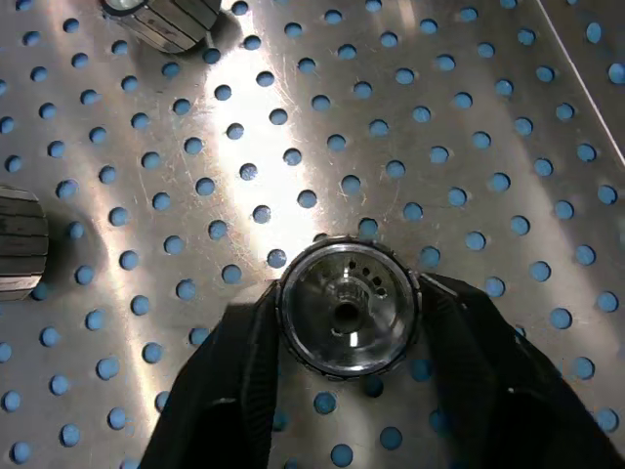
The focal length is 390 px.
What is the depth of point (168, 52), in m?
0.14
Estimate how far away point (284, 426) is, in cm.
11.1
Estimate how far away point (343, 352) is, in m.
0.10
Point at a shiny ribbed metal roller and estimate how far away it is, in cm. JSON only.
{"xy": [22, 220], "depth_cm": 11.6}
